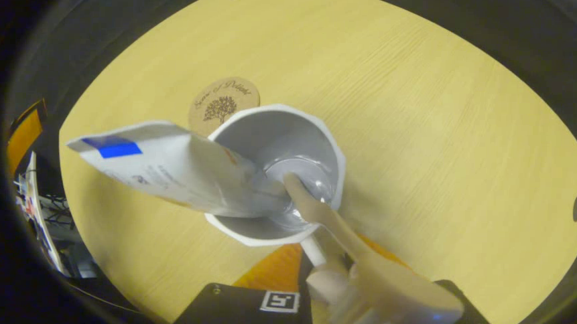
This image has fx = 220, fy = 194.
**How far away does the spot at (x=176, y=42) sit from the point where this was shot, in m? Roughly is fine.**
0.32 m.

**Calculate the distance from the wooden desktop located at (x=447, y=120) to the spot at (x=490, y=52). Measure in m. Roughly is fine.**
0.29 m.

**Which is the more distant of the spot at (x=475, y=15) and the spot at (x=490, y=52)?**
The spot at (x=490, y=52).

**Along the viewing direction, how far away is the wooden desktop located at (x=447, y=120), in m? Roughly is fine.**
0.18 m.

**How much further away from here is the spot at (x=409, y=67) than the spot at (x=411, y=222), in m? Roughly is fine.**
0.04 m.

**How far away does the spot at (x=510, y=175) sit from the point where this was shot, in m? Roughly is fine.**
0.15 m.

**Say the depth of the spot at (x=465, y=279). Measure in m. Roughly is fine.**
0.13 m.

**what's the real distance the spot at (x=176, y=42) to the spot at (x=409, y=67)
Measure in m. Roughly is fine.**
0.42 m.

